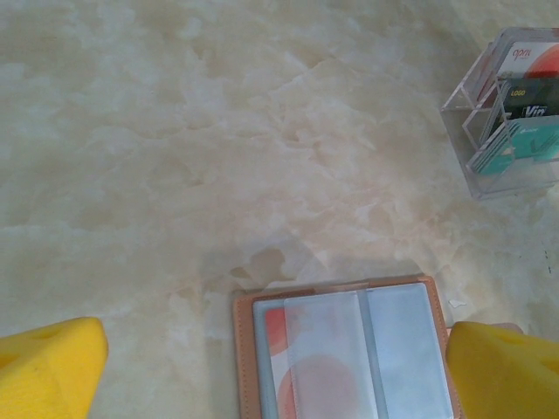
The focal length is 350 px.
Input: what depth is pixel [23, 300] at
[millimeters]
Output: 197 mm
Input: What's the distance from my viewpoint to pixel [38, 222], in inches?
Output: 8.3 in
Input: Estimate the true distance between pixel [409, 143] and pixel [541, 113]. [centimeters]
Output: 12.0 cm
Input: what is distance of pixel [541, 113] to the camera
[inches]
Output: 12.0 in
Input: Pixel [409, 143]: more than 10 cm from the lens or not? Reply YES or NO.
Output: YES
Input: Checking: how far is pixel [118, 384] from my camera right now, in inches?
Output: 7.8 in
